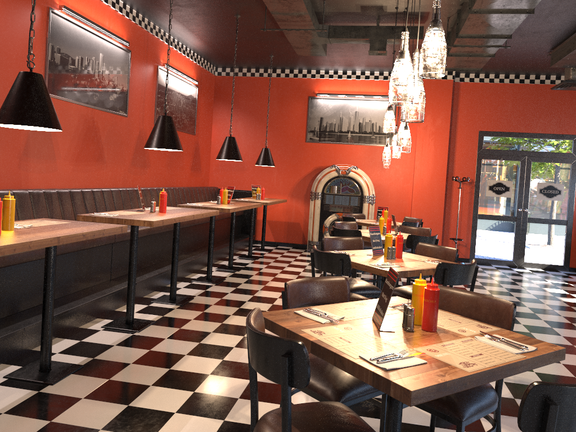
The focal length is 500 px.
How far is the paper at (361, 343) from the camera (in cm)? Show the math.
Endpoints: (303, 329), (406, 348)
Real size ≈ 43.2 cm
Size in pixels = √((406 − 303)² + (348 − 329)²) = 105 px
Distance = focal length × real size / size in pixels = 500 × 43.2 / 105 = 205.7 cm
